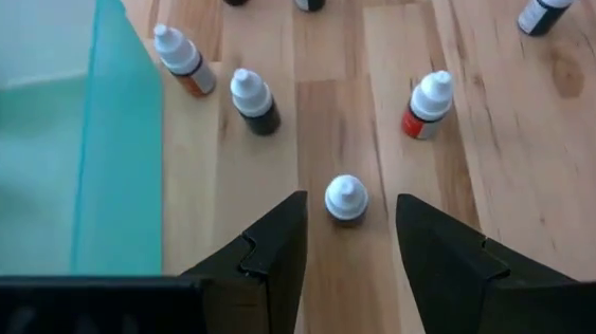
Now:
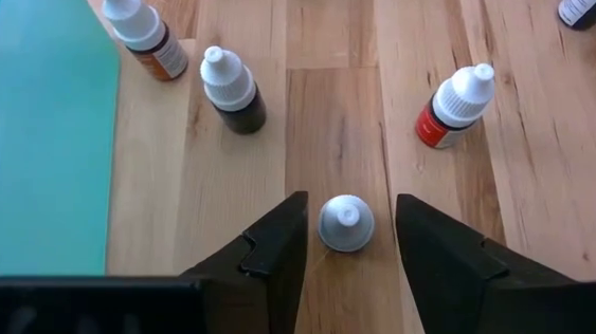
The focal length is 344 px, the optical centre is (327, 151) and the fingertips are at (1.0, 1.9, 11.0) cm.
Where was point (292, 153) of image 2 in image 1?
[303, 148]
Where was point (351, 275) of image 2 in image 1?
[352, 240]
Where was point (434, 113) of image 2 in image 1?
[412, 110]
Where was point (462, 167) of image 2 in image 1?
[440, 153]
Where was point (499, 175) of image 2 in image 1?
[470, 159]
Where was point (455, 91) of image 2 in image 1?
[424, 92]
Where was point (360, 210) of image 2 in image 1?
[355, 186]
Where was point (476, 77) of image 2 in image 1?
[437, 81]
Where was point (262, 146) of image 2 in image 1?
[278, 144]
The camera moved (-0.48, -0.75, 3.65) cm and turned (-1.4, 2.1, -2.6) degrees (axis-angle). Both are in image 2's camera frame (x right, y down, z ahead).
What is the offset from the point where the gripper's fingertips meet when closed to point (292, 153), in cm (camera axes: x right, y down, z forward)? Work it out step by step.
Match in image 1: (303, 148)
Lens distortion: small
With the camera's turn undone = (303, 148) rotated by (1.4, -2.1, 2.6) degrees = (291, 138)
Disparity in y = 138 - 153 = -15 px
Pixels from centre = 138 - 151 = -13 px
Depth = (focal length * move down - pixels from centre * move ahead) / disparity = (344 * (-0.75) - (-13) * 3.65) / (-15) = (-258 - (-47.45)) / (-15) = -210.55 / (-15) = 14.0 cm
Right of the camera = (x - centre x) * depth / focal length = (292 - 327) * 14.0 / 344 = -1.4 cm
Down from the camera = (y - centre y) * depth / focal length = (153 - 151) * 14.0 / 344 = 0.1 cm
Offset = (right, down, depth) - fingertips = (-1.4, 0.1, 14.0) - (1.0, 1.9, 11.0) = (-2.4, -1.8, 3.0) cm
If I closed now, would that point be between the fingertips? no
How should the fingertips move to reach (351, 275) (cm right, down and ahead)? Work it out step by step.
Match in image 1: (352, 240)
Lens distortion: small
With the camera's turn undone = (352, 240) rotated by (1.4, -2.1, 2.6) degrees = (335, 232)
Disparity in y = 232 - 275 = -43 px
Pixels from centre = 232 - 151 = 81 px
Depth = (focal length * move down - pixels from centre * move ahead) / disparity = (344 * (-0.75) - 81 * 3.65) / (-43) = (-258 - 295.65) / (-43) = -553.65 / (-43) = 12.9 cm
Right of the camera = (x - centre x) * depth / focal length = (351 - 327) * 12.9 / 344 = 0.9 cm
Down from the camera = (y - centre y) * depth / focal length = (275 - 151) * 12.9 / 344 = 4.7 cm
Offset = (right, down, depth) - fingertips = (0.9, 4.7, 12.9) - (1.0, 1.9, 11.0) = (-0.1, 2.8, 1.9) cm
If I closed now, would that point be between the fingertips? no
